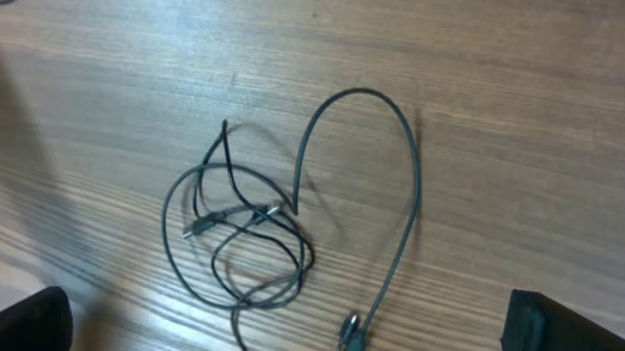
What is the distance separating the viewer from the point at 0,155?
19.89 inches

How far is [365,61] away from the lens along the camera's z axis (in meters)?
0.387

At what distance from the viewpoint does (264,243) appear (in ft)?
1.403

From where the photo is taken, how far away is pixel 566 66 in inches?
13.68

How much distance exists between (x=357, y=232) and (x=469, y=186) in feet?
0.333

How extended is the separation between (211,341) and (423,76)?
0.320m

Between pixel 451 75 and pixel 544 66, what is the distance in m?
0.068

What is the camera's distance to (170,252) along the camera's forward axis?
1.494ft

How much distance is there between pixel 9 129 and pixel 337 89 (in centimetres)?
38.1

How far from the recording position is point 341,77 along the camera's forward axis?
39.4 centimetres

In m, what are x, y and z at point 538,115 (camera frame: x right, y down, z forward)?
(0.175, -0.047, 0.356)

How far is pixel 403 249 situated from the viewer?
394 mm

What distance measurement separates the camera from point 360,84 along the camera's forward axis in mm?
390

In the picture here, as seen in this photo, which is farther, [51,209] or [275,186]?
[51,209]

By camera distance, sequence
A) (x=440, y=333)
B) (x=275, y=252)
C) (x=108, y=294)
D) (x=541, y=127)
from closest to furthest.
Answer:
(x=541, y=127) → (x=440, y=333) → (x=275, y=252) → (x=108, y=294)

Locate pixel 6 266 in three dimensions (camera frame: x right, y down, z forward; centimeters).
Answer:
(-35.3, 10.4, 51.7)

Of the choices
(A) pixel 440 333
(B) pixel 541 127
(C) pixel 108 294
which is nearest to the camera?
(B) pixel 541 127

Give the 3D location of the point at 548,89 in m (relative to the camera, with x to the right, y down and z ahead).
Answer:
(0.182, -0.067, 0.353)

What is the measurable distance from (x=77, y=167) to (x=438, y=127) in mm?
370

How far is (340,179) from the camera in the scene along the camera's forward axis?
402mm

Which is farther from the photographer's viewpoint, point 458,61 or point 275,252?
point 275,252

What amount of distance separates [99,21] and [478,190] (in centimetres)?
40.3

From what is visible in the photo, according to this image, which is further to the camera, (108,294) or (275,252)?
(108,294)
